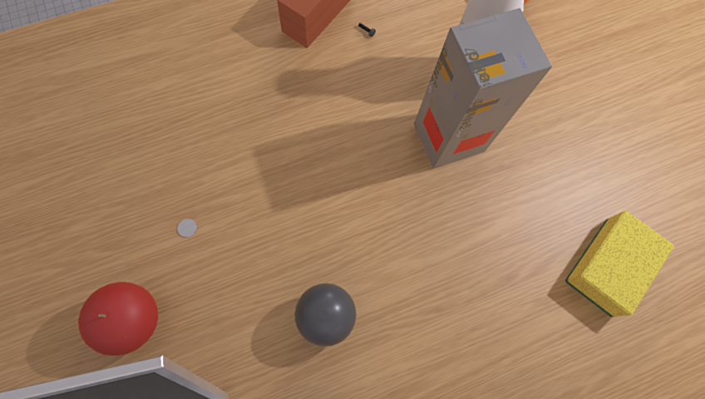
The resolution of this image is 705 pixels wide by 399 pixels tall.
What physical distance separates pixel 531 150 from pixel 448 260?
18.9cm

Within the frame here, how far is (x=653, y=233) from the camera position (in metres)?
0.549

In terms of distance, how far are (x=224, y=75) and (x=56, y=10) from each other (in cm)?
150.1

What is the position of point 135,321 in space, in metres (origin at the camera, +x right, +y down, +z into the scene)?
(-0.217, 0.122, 0.475)

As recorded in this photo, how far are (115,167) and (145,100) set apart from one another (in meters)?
0.097

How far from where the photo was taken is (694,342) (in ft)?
1.818

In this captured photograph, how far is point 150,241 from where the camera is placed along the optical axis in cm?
55.9

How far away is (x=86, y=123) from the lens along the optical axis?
60.0cm

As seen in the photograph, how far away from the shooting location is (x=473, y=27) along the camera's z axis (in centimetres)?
43.5

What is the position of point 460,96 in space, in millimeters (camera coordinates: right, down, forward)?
(105, -100, 460)

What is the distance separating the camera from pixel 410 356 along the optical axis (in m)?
0.534

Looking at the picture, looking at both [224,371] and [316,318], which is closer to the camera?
[316,318]

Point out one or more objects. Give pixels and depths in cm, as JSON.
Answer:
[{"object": "sponge", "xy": [619, 264], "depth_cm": 53.6}, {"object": "ball", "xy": [325, 314], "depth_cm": 47.9}, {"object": "coin", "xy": [187, 228], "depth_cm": 56.4}, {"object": "box", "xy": [479, 86], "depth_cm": 41.7}]

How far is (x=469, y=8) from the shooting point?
1.682 feet

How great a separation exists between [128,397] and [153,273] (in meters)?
0.189

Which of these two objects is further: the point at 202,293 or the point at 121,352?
the point at 202,293

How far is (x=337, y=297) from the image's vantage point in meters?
0.491

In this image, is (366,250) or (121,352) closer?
(121,352)
